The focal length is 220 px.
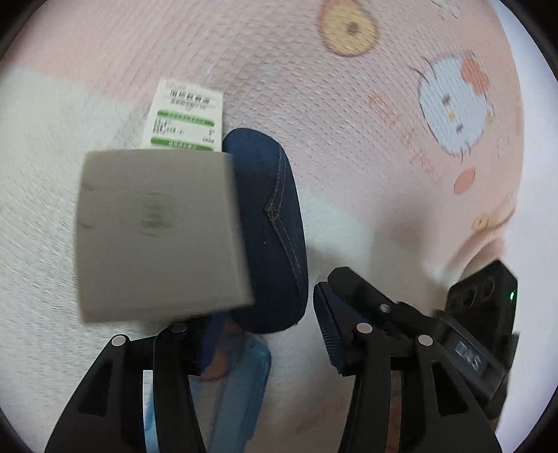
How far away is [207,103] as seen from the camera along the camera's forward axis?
0.366ft

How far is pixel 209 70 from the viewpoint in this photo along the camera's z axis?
11.6 cm

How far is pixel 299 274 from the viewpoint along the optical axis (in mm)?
132

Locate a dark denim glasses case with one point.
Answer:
[269, 230]

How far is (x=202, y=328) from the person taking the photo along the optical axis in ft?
0.260

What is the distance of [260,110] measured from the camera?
0.156m

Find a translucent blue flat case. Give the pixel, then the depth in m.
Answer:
(244, 389), 0.120 m

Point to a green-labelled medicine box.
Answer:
(185, 120)

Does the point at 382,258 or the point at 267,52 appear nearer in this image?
the point at 267,52

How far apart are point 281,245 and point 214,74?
13.3 cm

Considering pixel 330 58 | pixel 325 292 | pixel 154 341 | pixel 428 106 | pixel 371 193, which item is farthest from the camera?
pixel 371 193

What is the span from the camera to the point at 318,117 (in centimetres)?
17.1

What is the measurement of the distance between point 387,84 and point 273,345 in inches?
9.92

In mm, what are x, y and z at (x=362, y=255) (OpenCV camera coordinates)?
(109, 29, 255)

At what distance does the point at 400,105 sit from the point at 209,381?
0.294 meters

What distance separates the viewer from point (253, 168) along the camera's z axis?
13.9cm

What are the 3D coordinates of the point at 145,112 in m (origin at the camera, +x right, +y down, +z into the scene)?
(-0.097, -0.090, 0.120)

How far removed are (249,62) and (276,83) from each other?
0.096 ft

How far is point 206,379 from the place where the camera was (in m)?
0.108

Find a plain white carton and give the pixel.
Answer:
[156, 230]

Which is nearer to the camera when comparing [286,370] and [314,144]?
[286,370]
